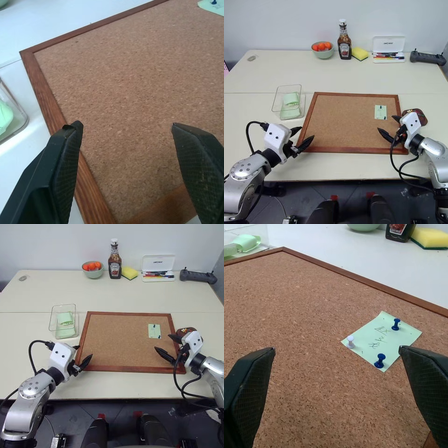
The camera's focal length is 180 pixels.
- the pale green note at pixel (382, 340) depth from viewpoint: 19.3 centimetres
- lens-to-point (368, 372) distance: 16.1 centimetres
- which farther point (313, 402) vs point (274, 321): point (274, 321)
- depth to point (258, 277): 27.7 centimetres
